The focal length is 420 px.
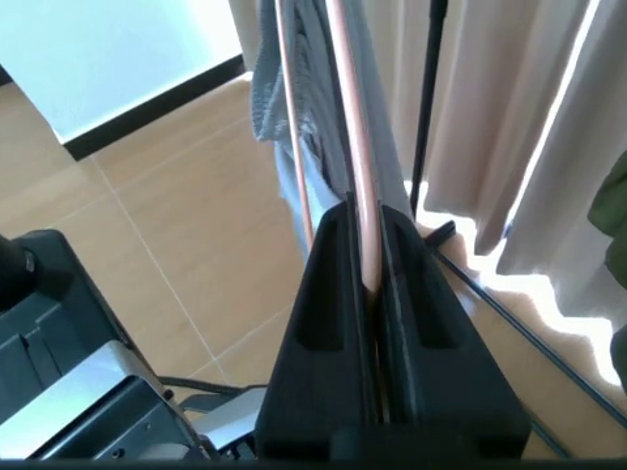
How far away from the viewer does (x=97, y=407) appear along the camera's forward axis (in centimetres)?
42.0

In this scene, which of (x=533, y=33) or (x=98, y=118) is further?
(x=98, y=118)

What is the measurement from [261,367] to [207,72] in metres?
1.238

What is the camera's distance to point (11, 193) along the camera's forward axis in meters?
1.672

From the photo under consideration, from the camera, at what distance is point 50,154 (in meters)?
1.744

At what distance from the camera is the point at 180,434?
432 millimetres

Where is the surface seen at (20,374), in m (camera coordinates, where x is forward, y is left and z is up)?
(0.449, 0.305, -0.145)

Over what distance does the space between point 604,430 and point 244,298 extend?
950 millimetres

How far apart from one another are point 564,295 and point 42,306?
3.631 feet

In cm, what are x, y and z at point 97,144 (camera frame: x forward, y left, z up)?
(172.9, 86.6, 36.5)

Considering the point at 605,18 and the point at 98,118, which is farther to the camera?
the point at 98,118

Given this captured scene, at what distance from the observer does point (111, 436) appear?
42.2 cm

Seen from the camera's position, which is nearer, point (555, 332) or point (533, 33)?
point (533, 33)

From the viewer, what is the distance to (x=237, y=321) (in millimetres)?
1206

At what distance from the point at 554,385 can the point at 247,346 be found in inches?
30.68

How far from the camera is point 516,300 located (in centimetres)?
109.6

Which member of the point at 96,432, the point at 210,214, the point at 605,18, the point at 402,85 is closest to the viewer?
the point at 96,432

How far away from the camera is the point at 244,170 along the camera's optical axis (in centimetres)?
150.0

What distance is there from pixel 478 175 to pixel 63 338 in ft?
2.836

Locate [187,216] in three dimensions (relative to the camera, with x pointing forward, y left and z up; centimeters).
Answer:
(144.6, 42.2, 6.3)

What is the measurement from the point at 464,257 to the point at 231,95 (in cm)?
110.9

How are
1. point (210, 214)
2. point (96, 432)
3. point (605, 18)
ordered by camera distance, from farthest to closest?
point (210, 214) > point (605, 18) > point (96, 432)

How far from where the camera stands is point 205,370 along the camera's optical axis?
3.771ft
